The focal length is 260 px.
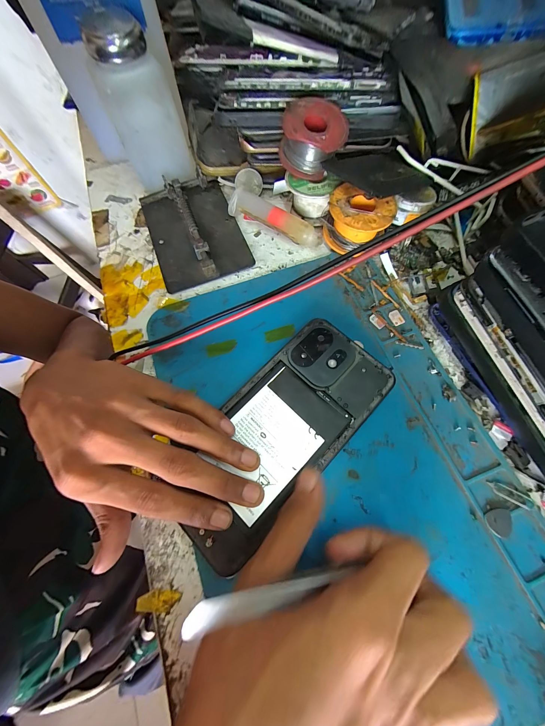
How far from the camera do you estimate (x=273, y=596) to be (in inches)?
4.10

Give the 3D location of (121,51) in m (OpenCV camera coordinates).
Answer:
(-0.109, -0.226, 0.185)

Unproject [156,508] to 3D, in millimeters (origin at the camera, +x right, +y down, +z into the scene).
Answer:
(-60, 76, 132)

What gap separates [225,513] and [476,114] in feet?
1.202

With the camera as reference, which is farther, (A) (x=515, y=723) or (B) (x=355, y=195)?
(B) (x=355, y=195)

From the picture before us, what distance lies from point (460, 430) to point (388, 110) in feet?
0.838

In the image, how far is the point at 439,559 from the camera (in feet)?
0.480

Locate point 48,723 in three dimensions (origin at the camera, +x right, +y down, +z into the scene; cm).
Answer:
(-72.0, 115.8, 82.3)

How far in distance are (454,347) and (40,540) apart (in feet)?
1.210

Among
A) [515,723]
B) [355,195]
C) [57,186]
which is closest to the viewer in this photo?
[515,723]

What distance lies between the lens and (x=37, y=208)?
111.7 cm

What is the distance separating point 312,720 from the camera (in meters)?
0.080

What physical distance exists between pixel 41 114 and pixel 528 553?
160.8cm

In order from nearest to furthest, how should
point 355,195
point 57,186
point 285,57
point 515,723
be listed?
1. point 515,723
2. point 355,195
3. point 285,57
4. point 57,186

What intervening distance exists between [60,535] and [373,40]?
0.487 m

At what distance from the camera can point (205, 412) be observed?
16.0 centimetres

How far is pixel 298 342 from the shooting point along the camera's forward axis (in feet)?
0.613

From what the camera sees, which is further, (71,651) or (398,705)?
(71,651)

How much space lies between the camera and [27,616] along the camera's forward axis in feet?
0.659

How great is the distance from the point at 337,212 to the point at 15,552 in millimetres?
358

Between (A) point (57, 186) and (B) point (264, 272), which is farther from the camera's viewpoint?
(A) point (57, 186)

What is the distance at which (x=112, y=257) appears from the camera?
0.233 meters

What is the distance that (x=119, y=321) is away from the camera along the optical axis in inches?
8.26
